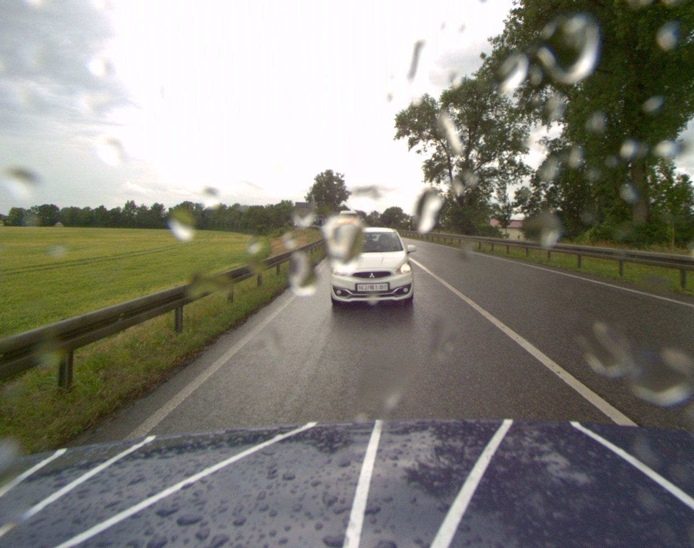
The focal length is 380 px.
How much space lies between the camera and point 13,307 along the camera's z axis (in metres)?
15.5

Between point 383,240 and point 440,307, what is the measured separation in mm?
1885

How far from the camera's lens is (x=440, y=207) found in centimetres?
5562

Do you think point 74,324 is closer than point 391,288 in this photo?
No

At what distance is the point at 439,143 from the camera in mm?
50571

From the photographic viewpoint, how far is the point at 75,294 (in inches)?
725

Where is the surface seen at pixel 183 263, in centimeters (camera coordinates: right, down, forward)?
(-1300, -101, 3238)

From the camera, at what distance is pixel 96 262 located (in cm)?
3347

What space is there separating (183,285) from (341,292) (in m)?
14.8

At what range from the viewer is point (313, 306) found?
8.17 metres

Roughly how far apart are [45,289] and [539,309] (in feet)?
72.1

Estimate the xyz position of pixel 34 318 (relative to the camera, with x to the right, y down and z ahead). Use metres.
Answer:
(-9.76, 1.30, 13.31)

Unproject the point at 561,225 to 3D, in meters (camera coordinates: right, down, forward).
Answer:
(29.26, -6.42, 48.59)

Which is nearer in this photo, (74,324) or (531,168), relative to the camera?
(74,324)

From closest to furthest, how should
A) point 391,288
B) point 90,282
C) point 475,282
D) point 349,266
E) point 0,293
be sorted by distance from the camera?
1. point 391,288
2. point 349,266
3. point 475,282
4. point 0,293
5. point 90,282

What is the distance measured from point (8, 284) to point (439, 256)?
2179 centimetres

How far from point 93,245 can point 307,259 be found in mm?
51074

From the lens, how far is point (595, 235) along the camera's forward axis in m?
24.9

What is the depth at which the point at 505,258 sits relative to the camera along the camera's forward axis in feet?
53.6

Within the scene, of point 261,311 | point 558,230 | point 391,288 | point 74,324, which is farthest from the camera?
point 558,230

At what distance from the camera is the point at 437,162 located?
53563 millimetres

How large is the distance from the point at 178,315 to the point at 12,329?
9.19 metres

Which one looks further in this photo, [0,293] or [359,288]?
[0,293]
